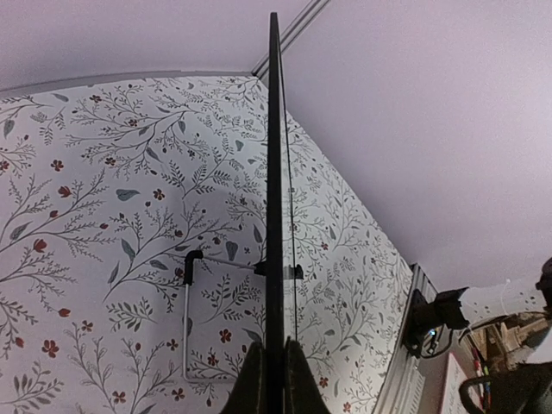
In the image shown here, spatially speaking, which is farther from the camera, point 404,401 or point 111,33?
point 404,401

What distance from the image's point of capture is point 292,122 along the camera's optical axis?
74.3 centimetres

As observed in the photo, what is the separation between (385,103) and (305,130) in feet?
0.786

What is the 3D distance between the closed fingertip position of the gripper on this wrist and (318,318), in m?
0.365

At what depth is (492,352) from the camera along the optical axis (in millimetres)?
839

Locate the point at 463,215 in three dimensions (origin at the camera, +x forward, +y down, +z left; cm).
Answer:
(65.9, 3.1, -49.6)

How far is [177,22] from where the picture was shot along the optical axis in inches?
17.53

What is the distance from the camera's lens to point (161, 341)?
0.890 feet

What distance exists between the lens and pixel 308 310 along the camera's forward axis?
1.395ft

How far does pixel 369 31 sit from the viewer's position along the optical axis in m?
0.631

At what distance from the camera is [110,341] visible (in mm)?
237

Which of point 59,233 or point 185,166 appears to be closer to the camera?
point 59,233

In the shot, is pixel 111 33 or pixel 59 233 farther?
pixel 111 33

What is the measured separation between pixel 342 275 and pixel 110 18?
589 millimetres

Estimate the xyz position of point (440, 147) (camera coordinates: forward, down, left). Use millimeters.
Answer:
(641, -139, -414)

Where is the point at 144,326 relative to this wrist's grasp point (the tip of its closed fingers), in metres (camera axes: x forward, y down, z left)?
(0.175, 0.077, 0.135)

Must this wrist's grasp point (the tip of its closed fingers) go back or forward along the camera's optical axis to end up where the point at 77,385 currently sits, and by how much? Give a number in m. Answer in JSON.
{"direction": "forward", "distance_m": 0.097}

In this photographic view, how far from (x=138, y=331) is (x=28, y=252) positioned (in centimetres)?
14.2

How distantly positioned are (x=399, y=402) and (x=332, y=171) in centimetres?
55.0

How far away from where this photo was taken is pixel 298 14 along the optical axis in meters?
0.666

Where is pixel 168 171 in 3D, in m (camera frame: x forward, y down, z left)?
(0.404, -0.046, 0.151)

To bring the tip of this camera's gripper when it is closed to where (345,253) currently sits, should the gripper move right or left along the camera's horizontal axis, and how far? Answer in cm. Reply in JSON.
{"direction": "right", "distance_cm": 14.3}

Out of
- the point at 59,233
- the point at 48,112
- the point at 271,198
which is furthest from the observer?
the point at 48,112

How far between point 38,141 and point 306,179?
1.652ft

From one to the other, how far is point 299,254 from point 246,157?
20.2cm

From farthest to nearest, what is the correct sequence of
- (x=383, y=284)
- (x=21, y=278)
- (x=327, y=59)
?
(x=327, y=59) → (x=383, y=284) → (x=21, y=278)

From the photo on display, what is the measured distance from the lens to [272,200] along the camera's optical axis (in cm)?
11.2
